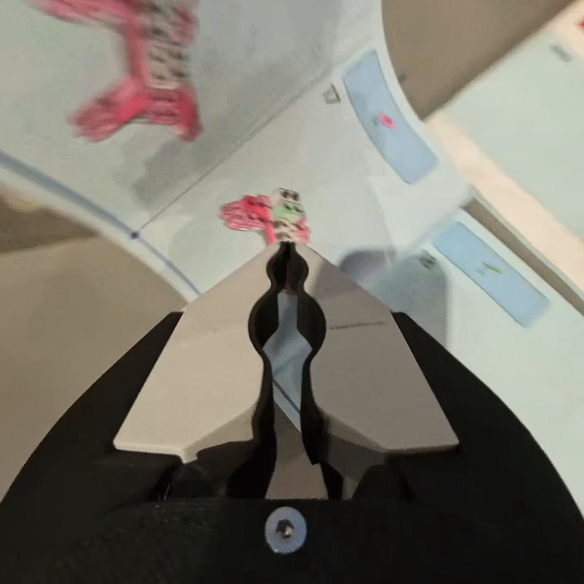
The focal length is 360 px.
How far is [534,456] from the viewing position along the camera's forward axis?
0.064 metres

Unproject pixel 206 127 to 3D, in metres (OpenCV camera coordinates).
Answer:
(-0.038, -0.074, 0.160)

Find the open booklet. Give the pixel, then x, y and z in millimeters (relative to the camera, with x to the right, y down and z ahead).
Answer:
(325, 144), at (17, -74, 179)

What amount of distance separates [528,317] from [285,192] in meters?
0.124

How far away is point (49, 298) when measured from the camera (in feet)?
0.628

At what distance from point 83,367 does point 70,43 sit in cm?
14.1

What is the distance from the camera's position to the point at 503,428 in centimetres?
6.9

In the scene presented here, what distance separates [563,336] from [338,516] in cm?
15.3

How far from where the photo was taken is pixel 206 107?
0.151 metres

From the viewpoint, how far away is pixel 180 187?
177 mm

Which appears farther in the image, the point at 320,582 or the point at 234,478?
the point at 234,478

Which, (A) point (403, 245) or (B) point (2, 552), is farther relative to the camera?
(A) point (403, 245)

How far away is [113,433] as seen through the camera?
68mm

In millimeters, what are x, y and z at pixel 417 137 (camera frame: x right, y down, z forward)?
(62, -77, 177)

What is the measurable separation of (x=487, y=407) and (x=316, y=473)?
10.7 centimetres

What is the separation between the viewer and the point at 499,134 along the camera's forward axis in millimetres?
177

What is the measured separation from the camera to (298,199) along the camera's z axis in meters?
0.176

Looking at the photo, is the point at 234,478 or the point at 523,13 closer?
the point at 234,478
